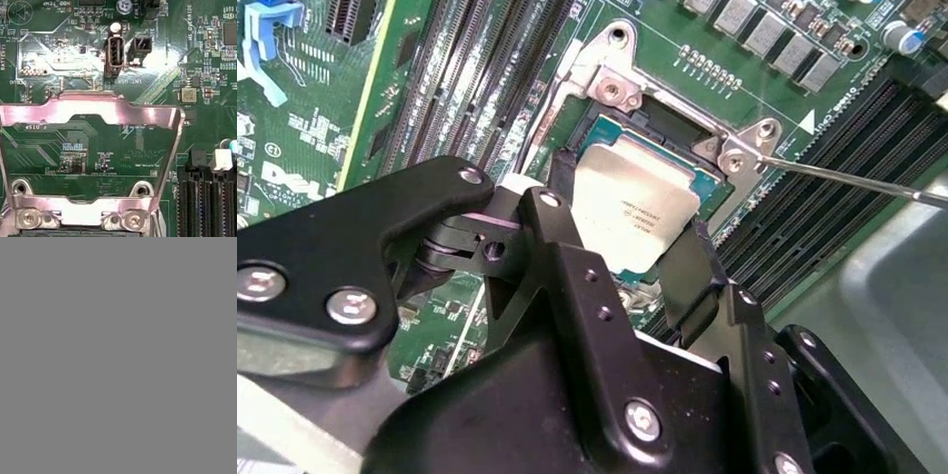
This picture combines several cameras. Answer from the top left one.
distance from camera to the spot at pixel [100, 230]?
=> 15.6 centimeters
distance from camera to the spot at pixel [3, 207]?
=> 15.3 centimeters
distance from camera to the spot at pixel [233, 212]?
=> 16.5 centimeters
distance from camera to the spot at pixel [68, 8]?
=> 17.4 centimeters
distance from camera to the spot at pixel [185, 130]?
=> 17.2 centimeters
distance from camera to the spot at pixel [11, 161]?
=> 15.9 centimeters
